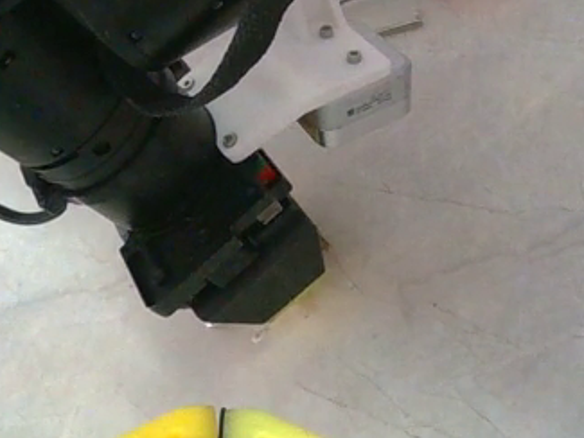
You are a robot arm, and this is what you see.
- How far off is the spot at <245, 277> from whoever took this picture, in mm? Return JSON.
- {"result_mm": 279}
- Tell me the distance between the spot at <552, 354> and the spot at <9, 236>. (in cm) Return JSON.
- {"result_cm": 35}
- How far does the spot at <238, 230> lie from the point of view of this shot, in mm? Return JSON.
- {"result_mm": 252}
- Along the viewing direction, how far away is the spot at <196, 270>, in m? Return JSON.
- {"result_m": 0.25}
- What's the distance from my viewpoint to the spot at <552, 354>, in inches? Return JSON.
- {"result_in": 11}
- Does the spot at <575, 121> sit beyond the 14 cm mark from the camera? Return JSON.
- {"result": true}
